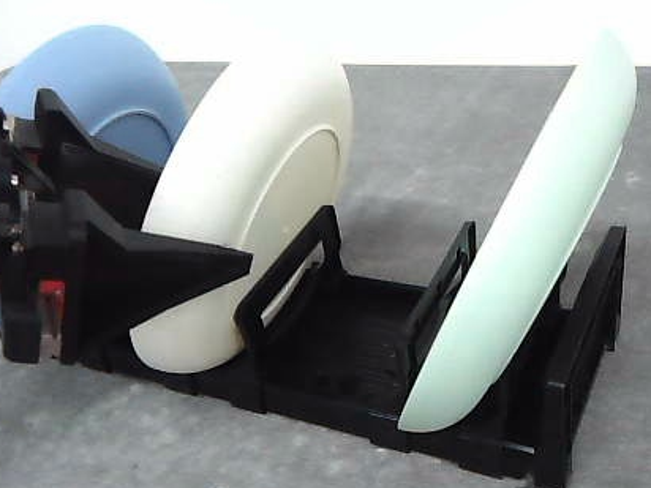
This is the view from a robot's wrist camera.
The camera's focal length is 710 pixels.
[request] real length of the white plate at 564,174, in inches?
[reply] 6.5 in.
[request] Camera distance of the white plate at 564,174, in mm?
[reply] 244 mm.
